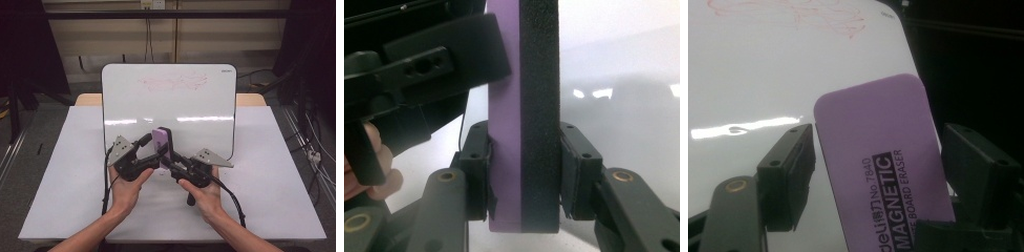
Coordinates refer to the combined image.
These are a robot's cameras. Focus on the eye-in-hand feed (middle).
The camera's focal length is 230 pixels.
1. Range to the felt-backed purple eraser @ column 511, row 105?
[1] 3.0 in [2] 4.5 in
1
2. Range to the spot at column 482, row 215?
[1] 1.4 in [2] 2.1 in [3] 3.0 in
3
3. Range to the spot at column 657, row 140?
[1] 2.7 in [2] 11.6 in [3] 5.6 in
3
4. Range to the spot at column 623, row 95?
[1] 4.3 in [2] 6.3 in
2
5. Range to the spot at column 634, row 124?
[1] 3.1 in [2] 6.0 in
2
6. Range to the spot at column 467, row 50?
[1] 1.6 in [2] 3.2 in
2
